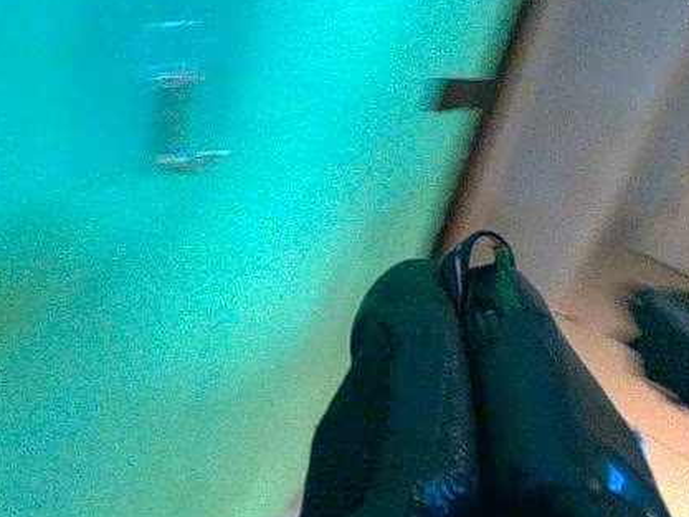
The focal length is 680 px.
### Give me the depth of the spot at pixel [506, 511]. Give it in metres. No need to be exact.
Roughly 0.06 m

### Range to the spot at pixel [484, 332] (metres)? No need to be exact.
Roughly 0.07 m

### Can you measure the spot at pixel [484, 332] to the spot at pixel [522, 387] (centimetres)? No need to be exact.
Roughly 1 cm

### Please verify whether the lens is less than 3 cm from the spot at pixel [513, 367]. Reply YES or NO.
NO

